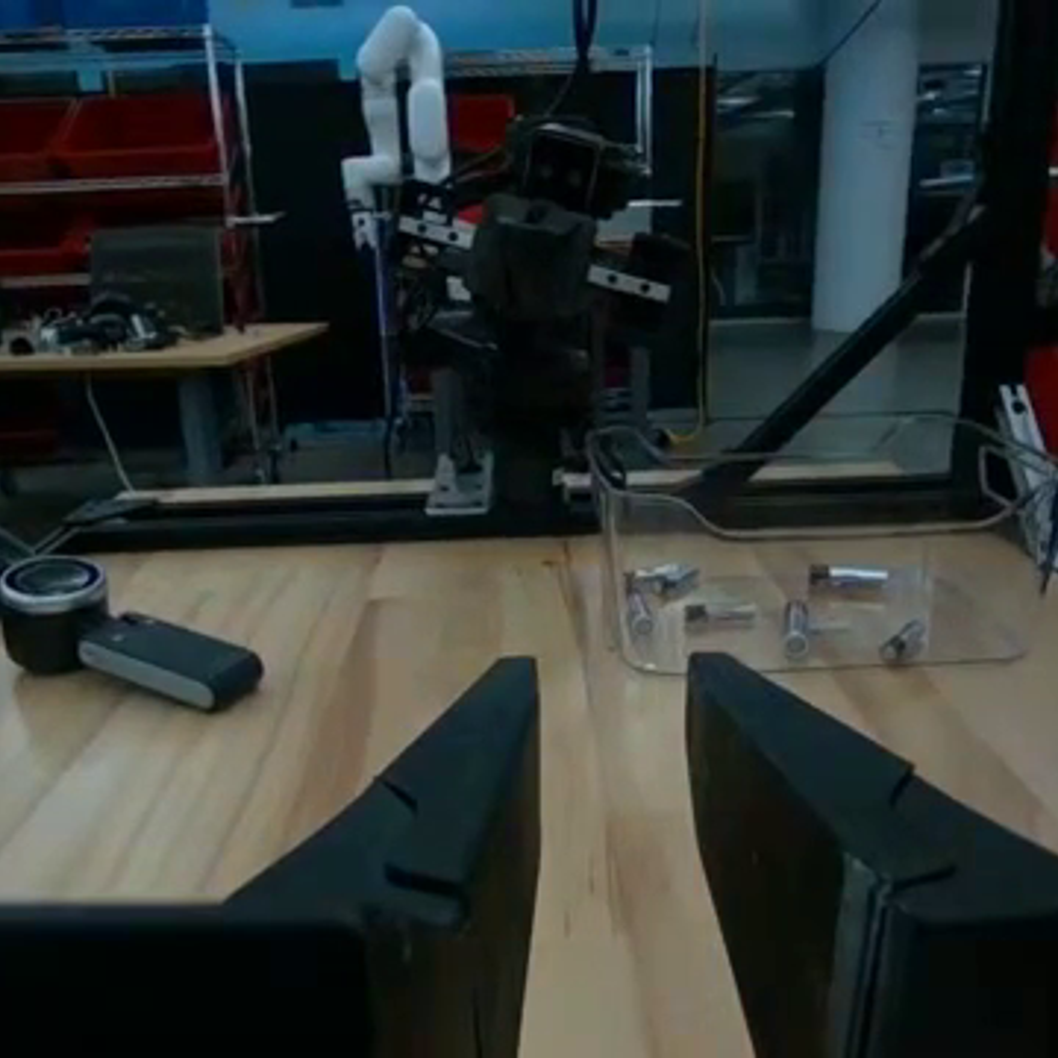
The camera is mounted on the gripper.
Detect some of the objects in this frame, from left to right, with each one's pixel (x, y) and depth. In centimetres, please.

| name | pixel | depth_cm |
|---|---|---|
| red plastic bin | [151, 133] | 343.3 |
| silver metal cylinder | [797, 627] | 56.9 |
| silver metal cylinder | [865, 583] | 62.0 |
| silver metal cylinder | [906, 642] | 53.2 |

